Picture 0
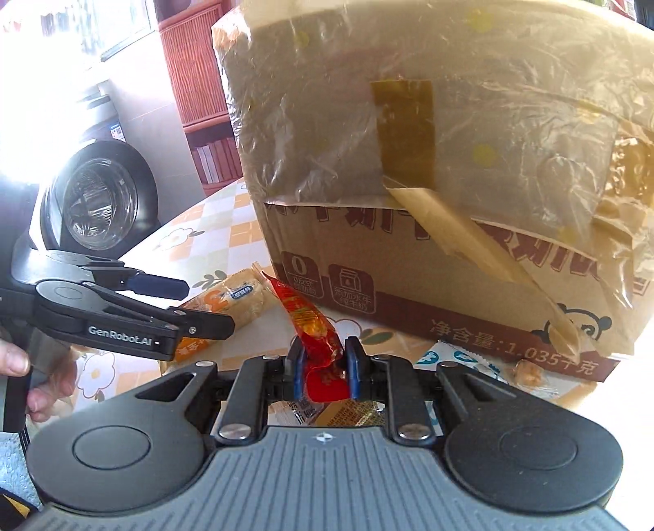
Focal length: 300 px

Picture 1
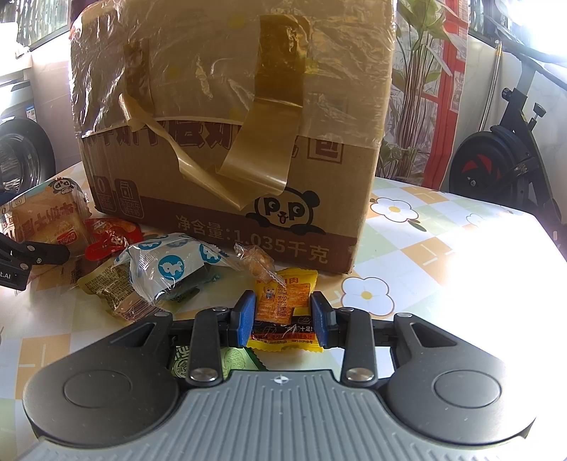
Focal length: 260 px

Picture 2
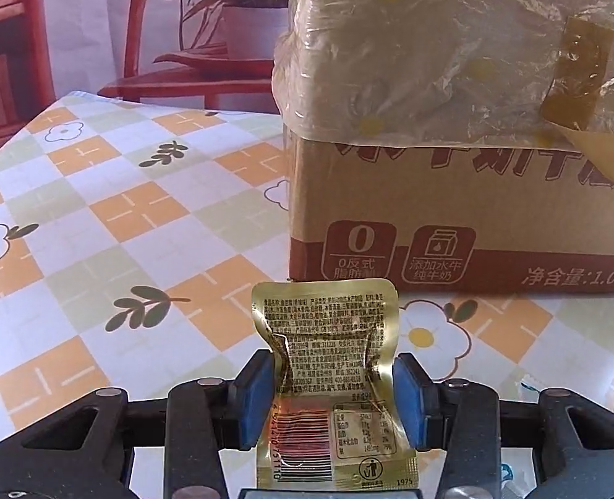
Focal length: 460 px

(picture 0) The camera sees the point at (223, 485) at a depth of 4.0 centimeters.
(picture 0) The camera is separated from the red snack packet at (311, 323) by 13.5 centimeters.
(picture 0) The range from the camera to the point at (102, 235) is 90.7 centimeters.
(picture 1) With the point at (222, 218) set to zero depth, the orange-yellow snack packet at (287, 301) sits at -6.4 centimeters.
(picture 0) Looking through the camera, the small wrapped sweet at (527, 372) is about 16.0 centimeters away.
